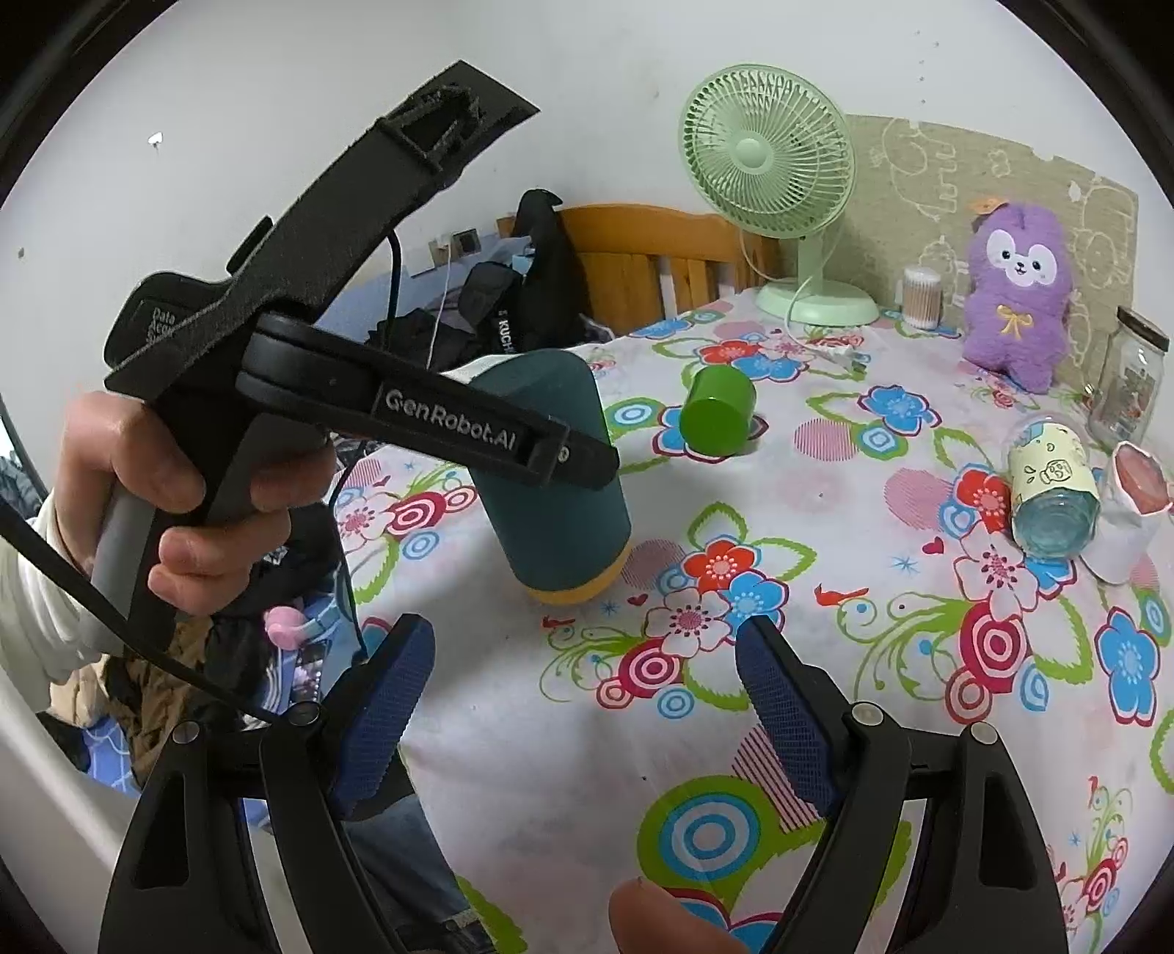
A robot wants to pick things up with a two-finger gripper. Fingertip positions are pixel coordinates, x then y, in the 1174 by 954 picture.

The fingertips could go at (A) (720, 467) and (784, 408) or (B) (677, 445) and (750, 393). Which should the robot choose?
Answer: B

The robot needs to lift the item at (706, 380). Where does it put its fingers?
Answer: [[670, 405], [779, 410]]

